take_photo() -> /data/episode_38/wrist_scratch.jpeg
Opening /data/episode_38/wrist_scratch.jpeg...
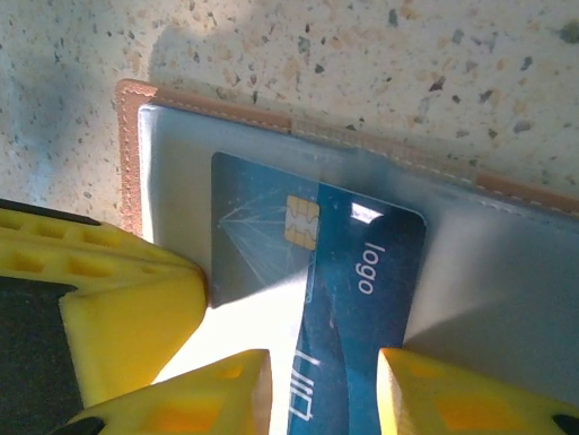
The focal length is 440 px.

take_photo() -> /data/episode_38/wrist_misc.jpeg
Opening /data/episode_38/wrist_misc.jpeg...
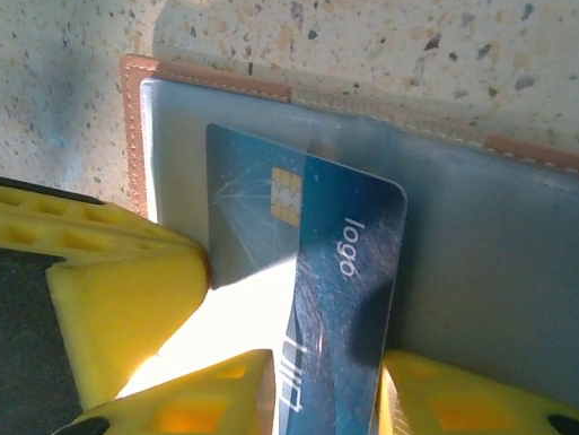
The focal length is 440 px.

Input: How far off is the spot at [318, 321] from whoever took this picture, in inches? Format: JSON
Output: {"answer_in": 3.7}
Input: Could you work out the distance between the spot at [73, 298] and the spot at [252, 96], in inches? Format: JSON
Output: {"answer_in": 2.2}
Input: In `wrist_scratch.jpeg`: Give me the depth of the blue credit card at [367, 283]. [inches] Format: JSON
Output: {"answer_in": 3.7}
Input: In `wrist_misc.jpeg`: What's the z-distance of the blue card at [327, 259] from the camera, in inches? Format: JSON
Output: {"answer_in": 3.4}
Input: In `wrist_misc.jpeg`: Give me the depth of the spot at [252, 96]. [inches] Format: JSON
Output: {"answer_in": 4.1}
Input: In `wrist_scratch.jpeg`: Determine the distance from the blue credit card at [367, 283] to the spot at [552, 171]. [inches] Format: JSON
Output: {"answer_in": 1.6}
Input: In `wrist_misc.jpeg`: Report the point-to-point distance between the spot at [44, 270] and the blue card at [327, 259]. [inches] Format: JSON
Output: {"answer_in": 2.1}
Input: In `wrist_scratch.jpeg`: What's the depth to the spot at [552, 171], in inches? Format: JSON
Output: {"answer_in": 2.9}
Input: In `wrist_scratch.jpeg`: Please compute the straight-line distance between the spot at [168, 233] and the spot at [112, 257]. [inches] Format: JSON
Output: {"answer_in": 1.0}
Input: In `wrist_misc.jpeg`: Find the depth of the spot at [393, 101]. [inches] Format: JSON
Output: {"answer_in": 3.3}
